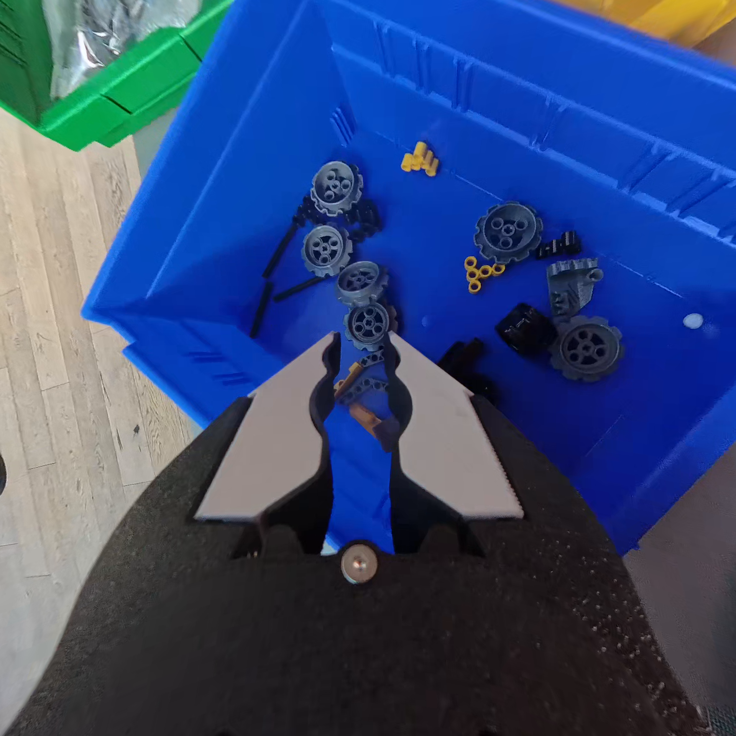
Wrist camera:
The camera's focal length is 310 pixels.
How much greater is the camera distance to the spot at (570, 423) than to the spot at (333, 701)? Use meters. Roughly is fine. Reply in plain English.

Roughly 0.16 metres.

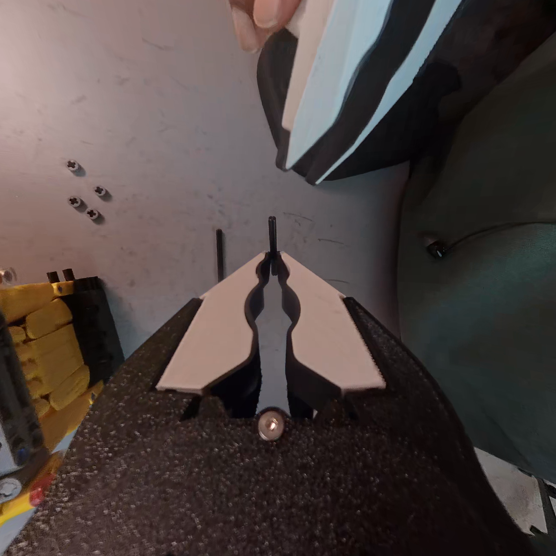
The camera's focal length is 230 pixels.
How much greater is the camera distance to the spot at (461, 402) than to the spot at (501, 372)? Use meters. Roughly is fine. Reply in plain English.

Roughly 0.04 metres.

